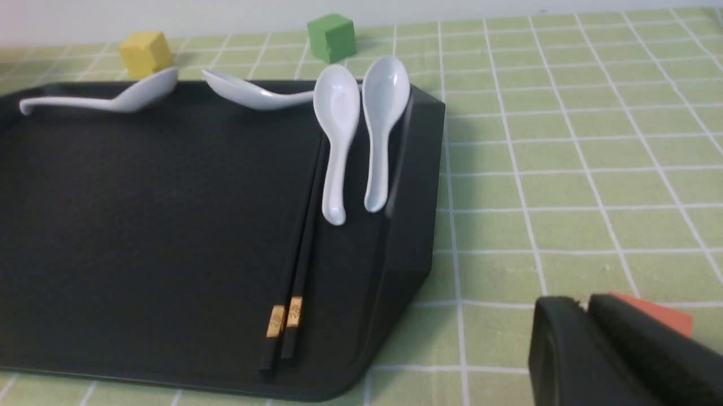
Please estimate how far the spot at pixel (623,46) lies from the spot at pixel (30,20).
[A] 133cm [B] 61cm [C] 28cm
[B] 61cm

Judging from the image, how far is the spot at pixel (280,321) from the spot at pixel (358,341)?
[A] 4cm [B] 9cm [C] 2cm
[A] 4cm

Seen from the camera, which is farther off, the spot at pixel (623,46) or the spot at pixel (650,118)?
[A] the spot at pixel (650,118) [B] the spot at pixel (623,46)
[B] the spot at pixel (623,46)

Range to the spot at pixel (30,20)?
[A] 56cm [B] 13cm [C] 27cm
[A] 56cm

